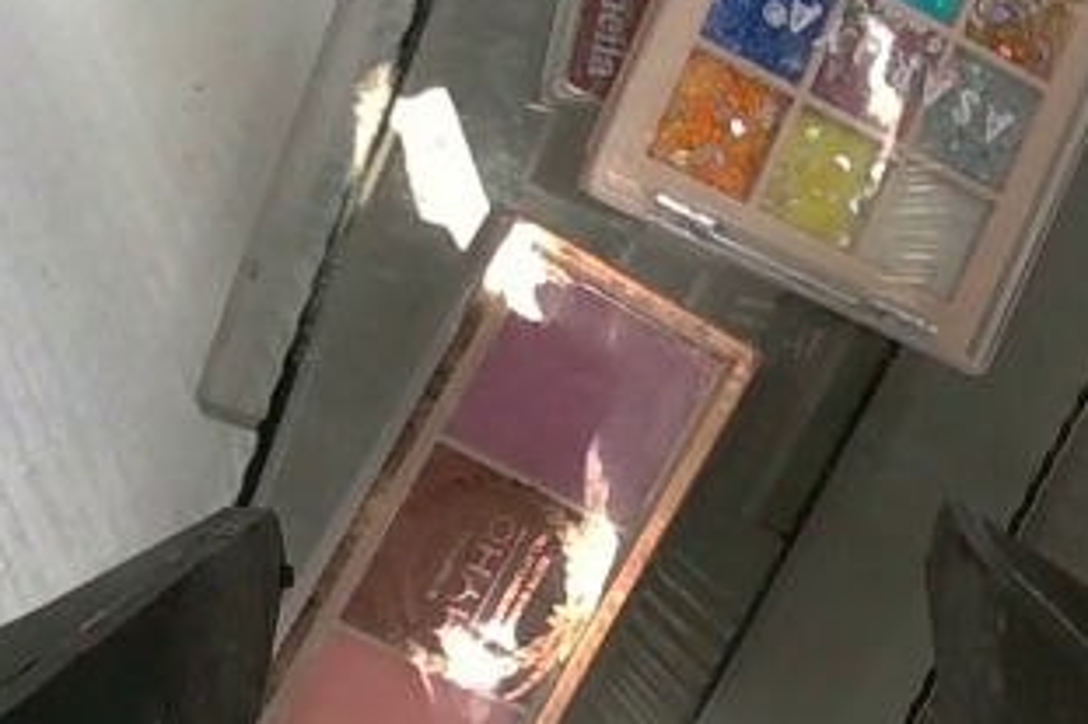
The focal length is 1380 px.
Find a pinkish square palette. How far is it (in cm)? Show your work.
Location: (474, 585)
Opposite edges: (358, 518), (596, 646)
Apparent size = √((596 − 358)² + (646 − 518)²) = 270 px
Real size ≈ 4.3 cm
Distance from the camera = focal length × real size ÷ apparent size = 1380 × 4.3 ÷ 270 = 22.0 cm
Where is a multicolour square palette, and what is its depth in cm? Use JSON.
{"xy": [879, 50], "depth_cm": 20.7}
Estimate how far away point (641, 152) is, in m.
0.199
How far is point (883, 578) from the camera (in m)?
0.214
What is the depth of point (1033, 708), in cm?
11.0
